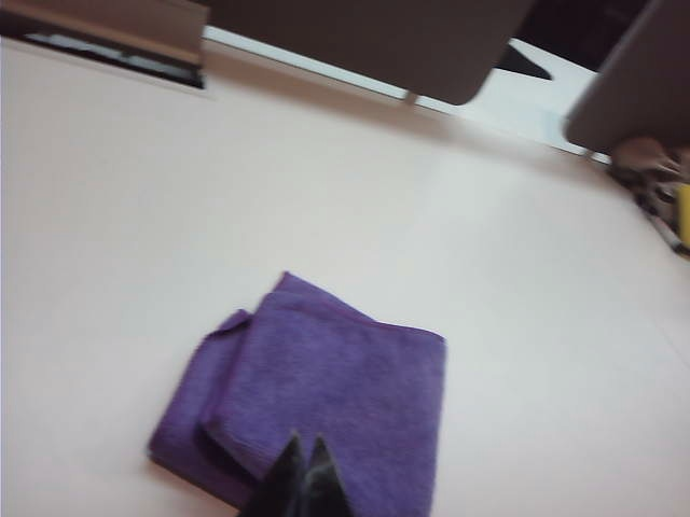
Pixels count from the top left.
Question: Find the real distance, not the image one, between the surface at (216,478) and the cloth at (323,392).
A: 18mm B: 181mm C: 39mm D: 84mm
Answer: D

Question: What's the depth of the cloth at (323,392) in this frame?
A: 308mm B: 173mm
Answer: A

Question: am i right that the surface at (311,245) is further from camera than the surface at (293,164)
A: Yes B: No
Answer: B

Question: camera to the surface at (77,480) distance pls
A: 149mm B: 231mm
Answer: B

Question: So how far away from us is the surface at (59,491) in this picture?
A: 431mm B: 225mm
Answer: B

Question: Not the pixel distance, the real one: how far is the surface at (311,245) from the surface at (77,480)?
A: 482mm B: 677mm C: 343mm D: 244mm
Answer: D

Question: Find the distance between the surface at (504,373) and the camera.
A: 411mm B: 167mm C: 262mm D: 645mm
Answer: A

